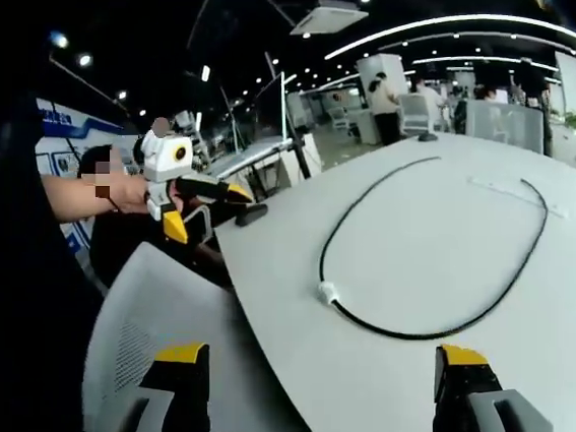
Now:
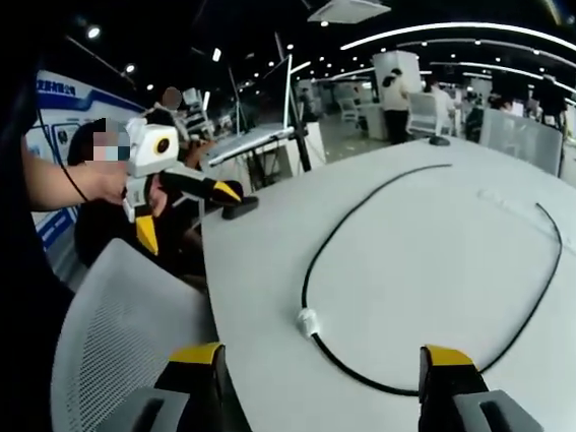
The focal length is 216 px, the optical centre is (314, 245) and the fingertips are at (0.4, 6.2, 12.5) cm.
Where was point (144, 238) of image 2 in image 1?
[173, 230]
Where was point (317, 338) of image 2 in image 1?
[337, 304]
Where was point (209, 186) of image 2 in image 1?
[223, 189]
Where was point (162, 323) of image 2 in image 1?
[191, 318]
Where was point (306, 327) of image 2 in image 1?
[327, 296]
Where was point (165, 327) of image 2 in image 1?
[194, 320]
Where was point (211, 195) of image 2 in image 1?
[226, 197]
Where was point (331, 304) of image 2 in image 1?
[346, 276]
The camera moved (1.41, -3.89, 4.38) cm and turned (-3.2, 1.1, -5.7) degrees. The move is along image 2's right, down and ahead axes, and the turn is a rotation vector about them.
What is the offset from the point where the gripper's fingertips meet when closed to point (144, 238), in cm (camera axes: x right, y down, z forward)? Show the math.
Same point in image 1: (173, 230)
Lens distortion: too large to triangulate
Estimated depth: about 16.0 cm
Right of the camera: about -16.3 cm
Down from the camera: about -0.6 cm
Offset = (right, down, depth) - fingertips = (-16.3, -0.6, 16.0) - (0.4, 6.2, 12.5) = (-16.7, -6.8, 3.5) cm
Between the fingers? no
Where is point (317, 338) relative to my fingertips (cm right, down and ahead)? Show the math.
Same point in image 1: (337, 304)
Lens distortion: too large to triangulate
Estimated depth: about 21.7 cm
Right of the camera: about 0.3 cm
Down from the camera: about 10.1 cm
Offset = (right, down, depth) - fingertips = (0.3, 10.1, 21.7) - (0.4, 6.2, 12.5) = (-0.1, 3.9, 9.2) cm
Between the fingers? no
